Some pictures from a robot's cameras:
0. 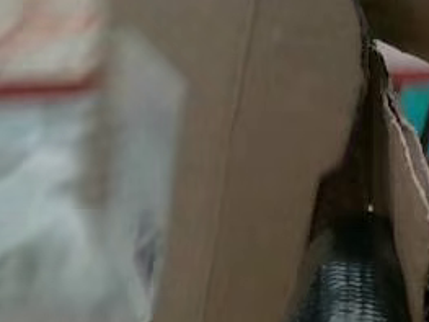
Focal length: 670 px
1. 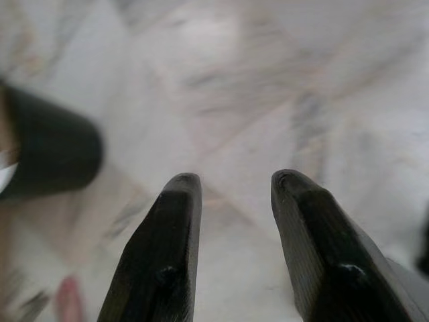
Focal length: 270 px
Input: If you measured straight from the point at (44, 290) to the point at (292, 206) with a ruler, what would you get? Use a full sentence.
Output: The point at (44, 290) and the point at (292, 206) are 991 mm apart.
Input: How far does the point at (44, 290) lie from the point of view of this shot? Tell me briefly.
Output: The point at (44, 290) sits 817 mm from the camera.
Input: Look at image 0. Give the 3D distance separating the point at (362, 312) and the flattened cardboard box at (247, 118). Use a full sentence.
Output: From the point at (362, 312) to the flattened cardboard box at (247, 118) it is 56 mm.
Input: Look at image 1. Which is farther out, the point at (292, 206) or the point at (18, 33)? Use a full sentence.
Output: Between the point at (292, 206) and the point at (18, 33), the greater distance from the camera belongs to the point at (18, 33).
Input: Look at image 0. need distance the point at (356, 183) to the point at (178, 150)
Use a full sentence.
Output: A string stretched from the point at (356, 183) to the point at (178, 150) would measure 70 mm.
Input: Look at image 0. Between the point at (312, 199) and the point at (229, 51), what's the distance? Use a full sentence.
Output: Between the point at (312, 199) and the point at (229, 51), the distance is 35 mm.
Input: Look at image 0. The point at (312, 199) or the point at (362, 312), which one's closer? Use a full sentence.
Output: Of the point at (362, 312) and the point at (312, 199), nearest the camera position is the point at (362, 312).
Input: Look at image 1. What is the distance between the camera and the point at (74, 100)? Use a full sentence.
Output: The camera sees the point at (74, 100) at a depth of 814 mm.
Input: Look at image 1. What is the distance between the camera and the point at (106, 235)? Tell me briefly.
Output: The point at (106, 235) sits 778 mm from the camera.
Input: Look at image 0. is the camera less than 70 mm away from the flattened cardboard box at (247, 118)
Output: no
